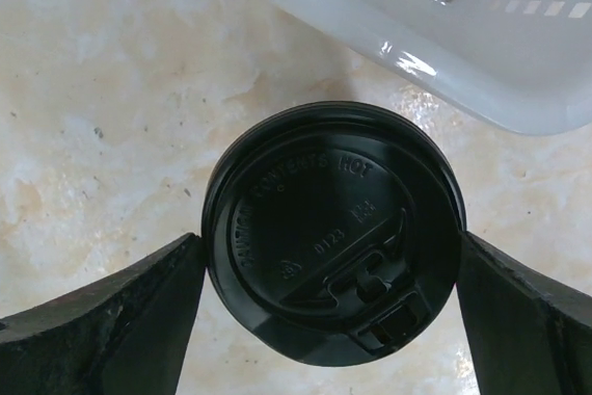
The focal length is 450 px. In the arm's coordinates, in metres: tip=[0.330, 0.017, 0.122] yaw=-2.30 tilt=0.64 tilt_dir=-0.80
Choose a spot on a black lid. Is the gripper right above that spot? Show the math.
Black lid: at (333, 207)
Spot straight below the gripper: (330, 241)
Gap right in the image ≈ 0.000 m
Gap up in the image ≈ 0.015 m
Image right, in the arm's axes = (cos(yaw), sin(yaw)) = (cos(-2.30), sin(-2.30)) = (-0.666, -0.746)
Image up, in the arm's axes = (-sin(yaw), cos(yaw)) = (0.746, -0.666)
Move = gap right × image right + gap up × image up = 0.000 × (-0.666, -0.746) + 0.015 × (0.746, -0.666) = (0.011, -0.010) m
Goal = tip + move = (0.330, 0.017) + (0.011, -0.010) = (0.341, 0.007) m
Length of the move = √(0.011² + (-0.010)²) = 0.015 m
Lined up (within 0.02 m)? 0.015 < 0.02, so yes
